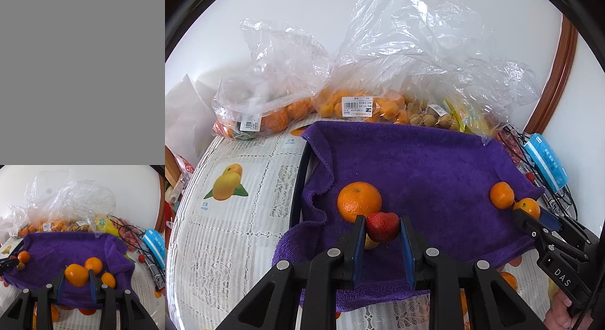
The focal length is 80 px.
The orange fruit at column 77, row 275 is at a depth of 9.8 cm.
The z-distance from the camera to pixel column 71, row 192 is 19.3 cm.
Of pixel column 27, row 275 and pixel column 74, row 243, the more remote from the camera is pixel column 74, row 243.
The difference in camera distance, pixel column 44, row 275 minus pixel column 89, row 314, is 6.2 cm.
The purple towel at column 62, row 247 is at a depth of 24.8 cm.
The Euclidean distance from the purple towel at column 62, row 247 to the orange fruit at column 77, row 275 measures 16.5 cm.
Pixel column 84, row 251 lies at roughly 23.5 cm from the camera.
